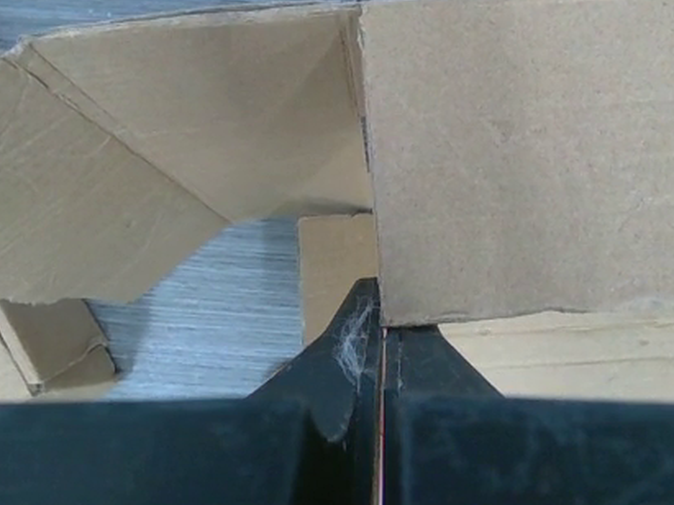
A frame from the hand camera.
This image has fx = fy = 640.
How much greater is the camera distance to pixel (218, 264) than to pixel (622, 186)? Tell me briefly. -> The difference in camera distance, pixel (218, 264) minus pixel (622, 186), is 7.6 in.
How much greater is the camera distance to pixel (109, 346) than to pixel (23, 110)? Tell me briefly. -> The difference in camera distance, pixel (109, 346) minus pixel (23, 110), is 6.8 in.
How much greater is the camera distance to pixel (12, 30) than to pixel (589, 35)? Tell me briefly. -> The difference in camera distance, pixel (12, 30) minus pixel (589, 35), is 7.4 in.
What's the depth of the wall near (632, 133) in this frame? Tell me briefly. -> The wall near (632, 133) sits 4.2 in from the camera.
